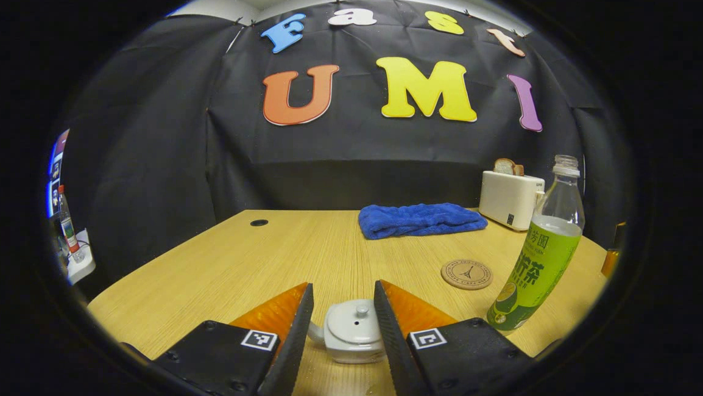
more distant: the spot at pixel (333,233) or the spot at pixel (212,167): The spot at pixel (212,167).
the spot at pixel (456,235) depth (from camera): 15.6 inches.
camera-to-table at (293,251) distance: 13.8 inches.
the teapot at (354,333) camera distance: 3.8 inches.
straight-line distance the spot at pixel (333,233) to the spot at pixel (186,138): 28.3 inches.
